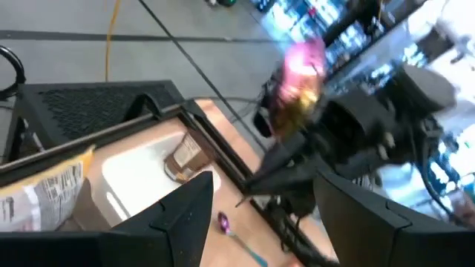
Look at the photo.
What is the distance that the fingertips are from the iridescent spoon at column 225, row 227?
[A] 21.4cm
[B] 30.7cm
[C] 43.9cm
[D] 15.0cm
[C]

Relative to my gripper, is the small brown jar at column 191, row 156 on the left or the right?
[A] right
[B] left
[B]

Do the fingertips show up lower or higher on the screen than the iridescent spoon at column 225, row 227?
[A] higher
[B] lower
[A]

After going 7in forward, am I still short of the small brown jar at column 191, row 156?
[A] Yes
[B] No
[A]

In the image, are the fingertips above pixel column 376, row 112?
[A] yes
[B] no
[B]

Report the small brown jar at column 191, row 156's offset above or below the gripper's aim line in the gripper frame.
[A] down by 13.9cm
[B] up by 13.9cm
[A]

